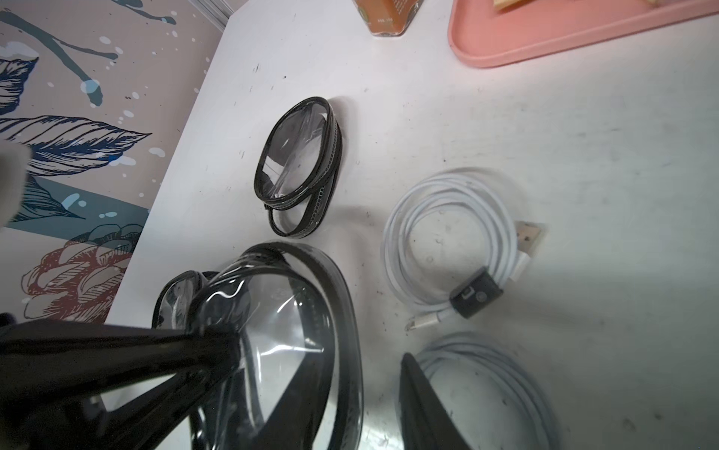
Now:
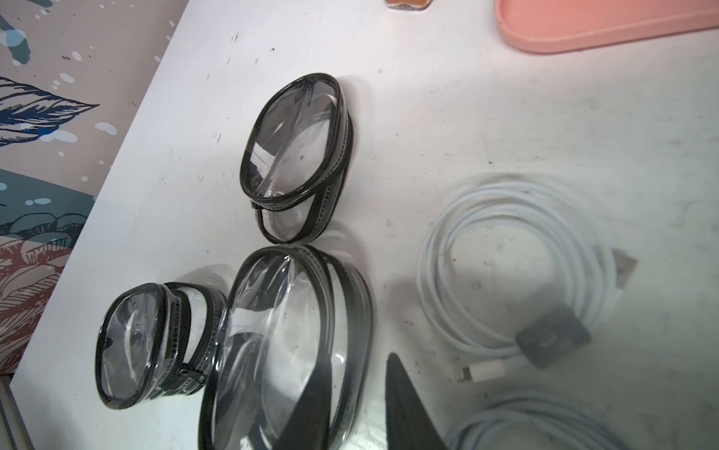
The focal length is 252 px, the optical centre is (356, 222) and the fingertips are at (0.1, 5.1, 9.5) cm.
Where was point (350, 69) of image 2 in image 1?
[343, 90]
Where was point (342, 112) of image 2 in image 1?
[332, 127]
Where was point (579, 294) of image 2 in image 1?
[493, 258]
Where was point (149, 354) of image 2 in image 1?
[189, 321]
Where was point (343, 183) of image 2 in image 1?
[335, 184]
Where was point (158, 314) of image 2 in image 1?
[195, 293]
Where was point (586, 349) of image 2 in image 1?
[500, 300]
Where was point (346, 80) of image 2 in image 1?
[339, 100]
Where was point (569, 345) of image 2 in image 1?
[484, 297]
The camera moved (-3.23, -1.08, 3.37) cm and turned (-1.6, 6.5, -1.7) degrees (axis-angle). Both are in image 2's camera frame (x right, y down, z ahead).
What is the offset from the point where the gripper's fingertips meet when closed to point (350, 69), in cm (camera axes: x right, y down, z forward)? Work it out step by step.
Same point in image 1: (343, 90)
Lens distortion: small
Without the rotation = (343, 90) rotated by (1.6, -6.5, 1.7) degrees = (318, 79)
Shift in x = 318 - 350 = -32 px
Pixels from centre = 318 - 356 = -38 px
Depth = (focal length * move right - pixels from centre * move ahead) / shift = (252 * (-3.23) - (-38) * 3.37) / (-32) = (-813.96 - (-128.06)) / (-32) = -685.9 / (-32) = 21.4 cm
Right of the camera ~ -0.5 cm
Down from the camera ~ -12.1 cm
Offset = (right, down, depth) - fingertips = (-0.5, -12.1, 21.4) - (0.1, 5.1, 9.5) = (-0.6, -17.2, 11.9) cm
Would the fingertips close on that exact spot? no
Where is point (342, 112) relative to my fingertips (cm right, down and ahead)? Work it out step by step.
Same point in image 1: (332, 127)
Lens distortion: small
Without the rotation = (332, 127) rotated by (1.6, -6.5, 1.7) degrees = (305, 116)
Shift in x = 305 - 342 = -37 px
Pixels from centre = 305 - 356 = -51 px
Depth = (focal length * move right - pixels from centre * move ahead) / shift = (252 * (-3.23) - (-51) * 3.37) / (-37) = (-813.96 - (-171.87)) / (-37) = -642.09 / (-37) = 17.4 cm
Right of the camera ~ -1.0 cm
Down from the camera ~ -7.0 cm
Offset = (right, down, depth) - fingertips = (-1.0, -7.0, 17.4) - (0.1, 5.1, 9.5) = (-1.1, -12.1, 7.9) cm
Would the fingertips close on that exact spot? no
